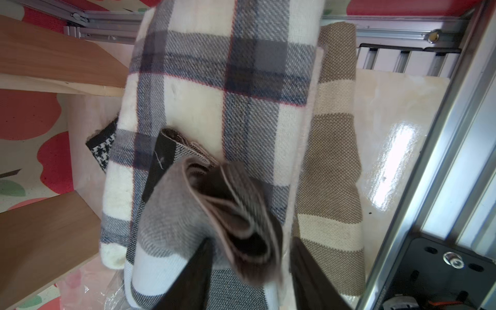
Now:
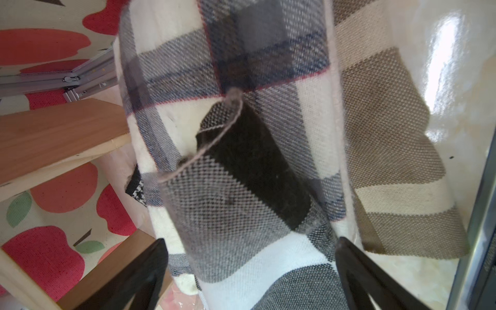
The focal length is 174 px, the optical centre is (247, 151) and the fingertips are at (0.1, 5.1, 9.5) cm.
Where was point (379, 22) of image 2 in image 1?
[347, 94]
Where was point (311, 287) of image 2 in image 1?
[234, 281]
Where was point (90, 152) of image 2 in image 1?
[78, 86]
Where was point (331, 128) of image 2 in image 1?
[293, 148]
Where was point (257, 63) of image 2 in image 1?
[258, 79]
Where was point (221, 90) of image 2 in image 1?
[225, 86]
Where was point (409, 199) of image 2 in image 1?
[333, 233]
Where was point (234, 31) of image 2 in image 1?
[251, 50]
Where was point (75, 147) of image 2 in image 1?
[66, 75]
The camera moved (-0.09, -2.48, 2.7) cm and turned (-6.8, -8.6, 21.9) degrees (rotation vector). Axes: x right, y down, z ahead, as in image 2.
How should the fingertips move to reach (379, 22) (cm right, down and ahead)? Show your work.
In image 1: (347, 94)
Lens distortion: small
Without the rotation = (347, 94) rotated by (6.8, 8.6, -21.9) degrees = (354, 18)
Shift in x = 354 - 379 = -25 px
Pixels from centre = 354 - 247 = 107 px
Depth = (focal length · move right - pixels from centre · move ahead) / shift = (174 · (-0.09) - 107 · 2.7) / (-25) = (-15.66 - 288.9) / (-25) = -304.56 / (-25) = 12.2 cm
Right of the camera ≈ 9.3 cm
Down from the camera ≈ -8.5 cm
From the fingertips = (right, down, depth) - fingertips = (9.3, -8.5, 12.2) - (0.1, 5.1, 9.5) = (9.2, -13.6, 2.7) cm
Between the fingers? no
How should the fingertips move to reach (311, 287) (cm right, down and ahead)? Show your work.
In image 1: (234, 281)
Lens distortion: small
Without the rotation = (234, 281) rotated by (6.8, 8.6, -21.9) degrees = (303, 245)
Shift in y = 245 - 287 = -42 px
Pixels from centre = 245 - 151 = 94 px
Depth = (focal length · move down - pixels from centre · move ahead) / shift = (174 · (-2.48) - 94 · 2.7) / (-42) = (-431.52 - 253.8) / (-42) = -685.32 / (-42) = 16.3 cm
Right of the camera ≈ 6.0 cm
Down from the camera ≈ 11.9 cm
From the fingertips = (right, down, depth) - fingertips = (6.0, 11.9, 16.3) - (0.1, 5.1, 9.5) = (5.9, 6.8, 6.8) cm
Between the fingers? no
